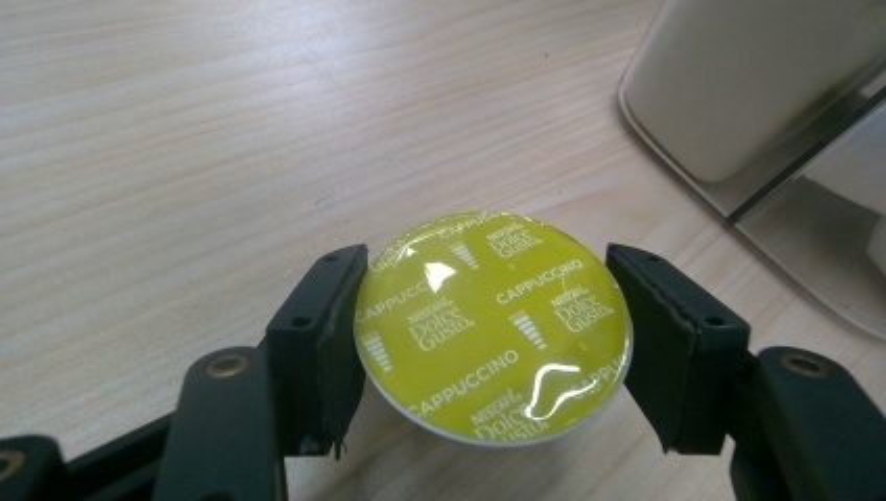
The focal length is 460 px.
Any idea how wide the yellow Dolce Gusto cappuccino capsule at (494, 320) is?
46 millimetres
